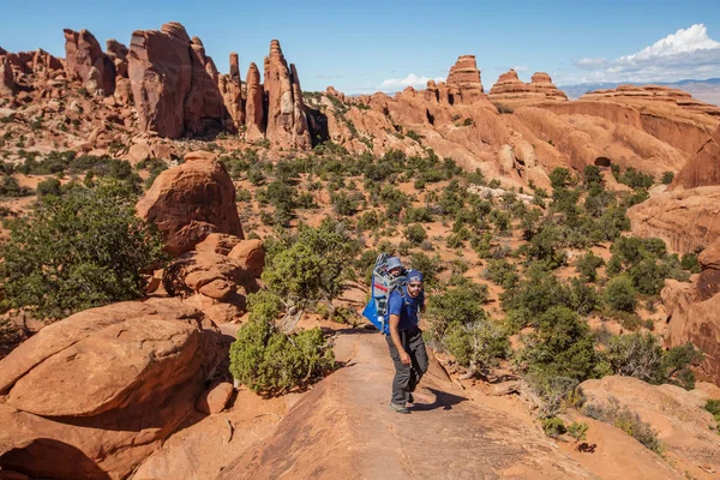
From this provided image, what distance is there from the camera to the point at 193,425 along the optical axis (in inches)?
282

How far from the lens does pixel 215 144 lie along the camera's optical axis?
55062mm

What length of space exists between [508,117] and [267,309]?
55.3 meters

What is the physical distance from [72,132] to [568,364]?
5857 cm

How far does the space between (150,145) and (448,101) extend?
158 ft

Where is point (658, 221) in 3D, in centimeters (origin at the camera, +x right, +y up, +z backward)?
(2132, 133, -2925)

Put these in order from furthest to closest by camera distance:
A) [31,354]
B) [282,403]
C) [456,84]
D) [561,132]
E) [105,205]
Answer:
[456,84] > [561,132] > [105,205] > [282,403] > [31,354]

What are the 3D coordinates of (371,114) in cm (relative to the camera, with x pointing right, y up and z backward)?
(181, 1989, -6488)

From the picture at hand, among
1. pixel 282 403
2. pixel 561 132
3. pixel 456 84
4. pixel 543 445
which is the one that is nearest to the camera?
pixel 543 445

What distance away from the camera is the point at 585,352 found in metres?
14.1

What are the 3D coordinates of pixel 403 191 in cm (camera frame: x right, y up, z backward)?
(435, 483, -4066)

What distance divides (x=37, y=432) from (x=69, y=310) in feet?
16.2

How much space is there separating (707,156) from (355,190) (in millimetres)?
28242

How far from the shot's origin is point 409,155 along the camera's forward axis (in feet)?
187

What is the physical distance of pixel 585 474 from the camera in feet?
15.4

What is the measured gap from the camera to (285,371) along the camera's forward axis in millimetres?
7523

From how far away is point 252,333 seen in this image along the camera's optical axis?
8055 mm

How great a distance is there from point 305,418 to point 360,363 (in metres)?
2.36

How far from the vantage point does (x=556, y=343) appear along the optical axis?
14.2 metres

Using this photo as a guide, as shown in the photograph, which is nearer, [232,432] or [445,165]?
[232,432]

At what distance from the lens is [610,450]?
23.8 ft

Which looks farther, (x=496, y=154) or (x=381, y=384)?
(x=496, y=154)
